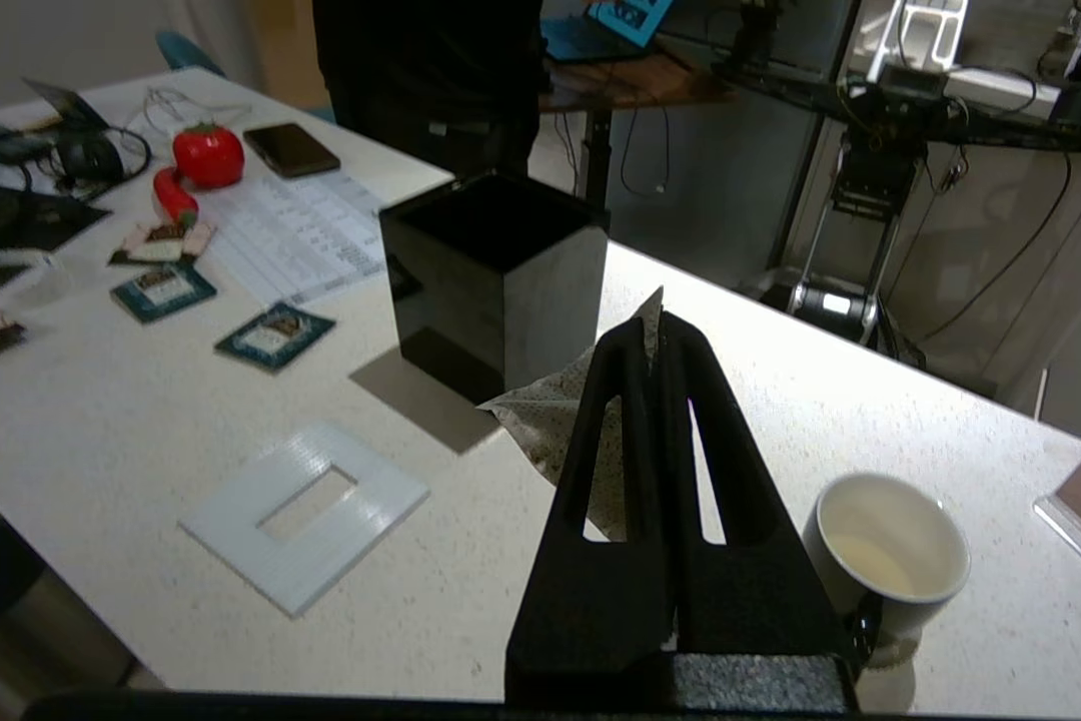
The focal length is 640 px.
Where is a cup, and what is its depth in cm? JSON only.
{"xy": [892, 551], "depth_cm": 40.4}
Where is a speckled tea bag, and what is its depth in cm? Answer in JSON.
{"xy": [546, 421], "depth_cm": 13.2}
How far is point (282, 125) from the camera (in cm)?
93.6
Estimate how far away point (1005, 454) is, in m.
0.563
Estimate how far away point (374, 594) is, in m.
0.435
